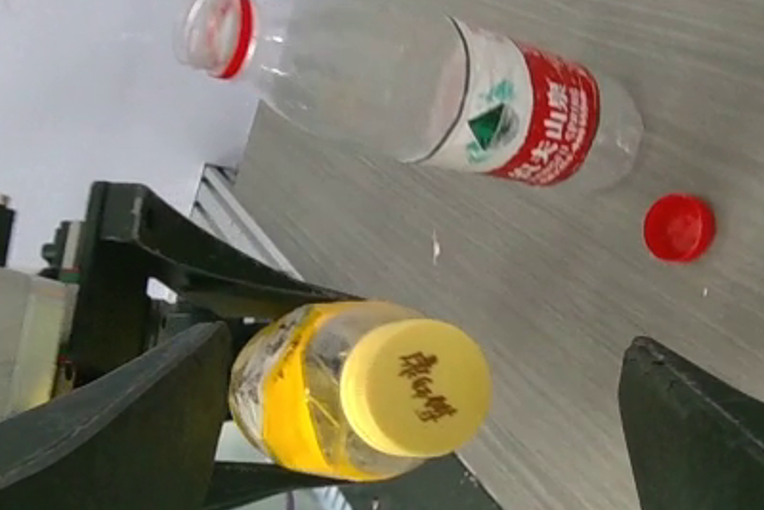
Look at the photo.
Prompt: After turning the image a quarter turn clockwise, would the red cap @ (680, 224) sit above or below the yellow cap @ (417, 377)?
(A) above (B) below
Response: B

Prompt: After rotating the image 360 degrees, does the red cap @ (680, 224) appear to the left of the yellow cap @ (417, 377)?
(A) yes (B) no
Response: B

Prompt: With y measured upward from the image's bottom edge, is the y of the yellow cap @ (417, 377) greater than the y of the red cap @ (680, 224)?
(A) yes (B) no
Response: B

